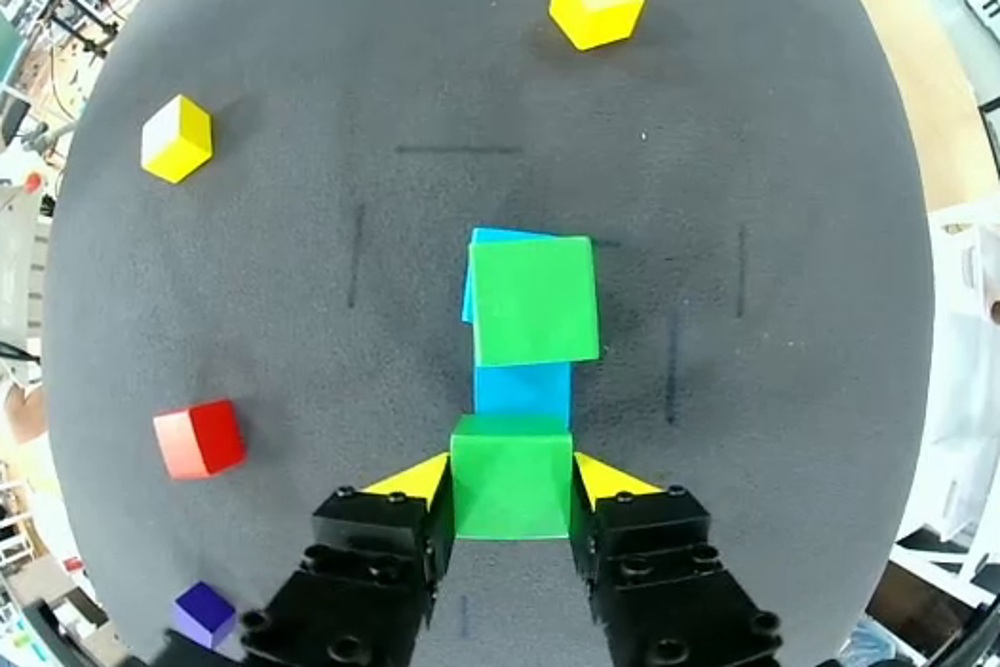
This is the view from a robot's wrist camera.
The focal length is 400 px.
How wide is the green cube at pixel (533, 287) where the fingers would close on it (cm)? 2.8
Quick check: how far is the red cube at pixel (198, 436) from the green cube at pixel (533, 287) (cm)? 14.9
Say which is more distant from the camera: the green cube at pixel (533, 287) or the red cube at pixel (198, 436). red cube
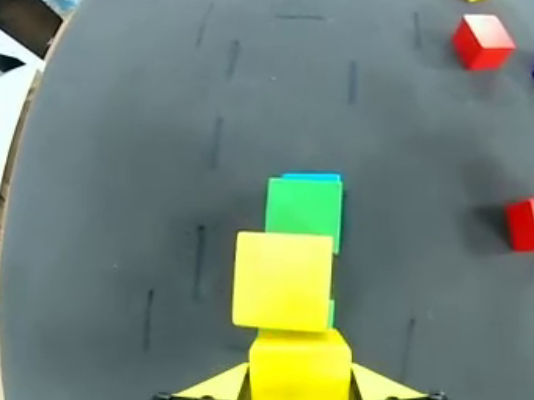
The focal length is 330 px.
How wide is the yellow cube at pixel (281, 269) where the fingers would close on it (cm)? 3.0
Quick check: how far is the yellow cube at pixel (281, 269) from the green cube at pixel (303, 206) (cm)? 3.9
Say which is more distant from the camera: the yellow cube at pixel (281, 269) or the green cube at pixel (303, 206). green cube
